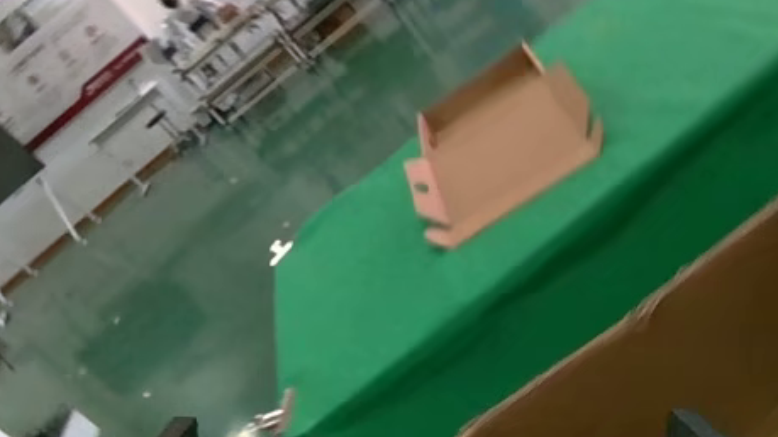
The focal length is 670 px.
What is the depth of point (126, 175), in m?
8.09
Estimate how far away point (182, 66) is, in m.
7.23
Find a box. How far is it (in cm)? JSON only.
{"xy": [512, 131], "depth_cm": 102.8}
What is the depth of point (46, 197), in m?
7.89
